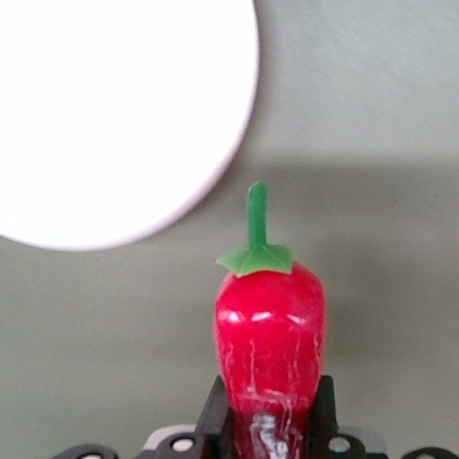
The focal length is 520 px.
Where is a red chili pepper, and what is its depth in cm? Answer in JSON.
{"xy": [270, 303], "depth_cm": 12.8}
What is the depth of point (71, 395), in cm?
30.8
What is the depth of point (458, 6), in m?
0.251
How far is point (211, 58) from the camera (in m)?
0.253
